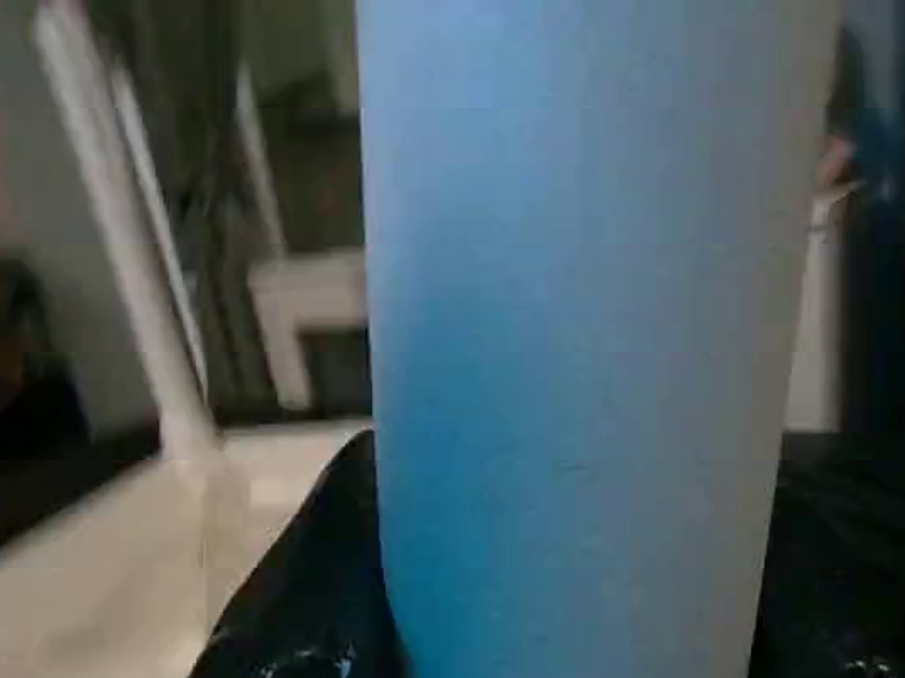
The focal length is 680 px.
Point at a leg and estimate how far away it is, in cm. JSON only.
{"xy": [589, 388], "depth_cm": 5.7}
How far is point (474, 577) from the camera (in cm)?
6.5
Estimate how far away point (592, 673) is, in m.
0.067
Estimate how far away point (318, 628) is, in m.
0.065
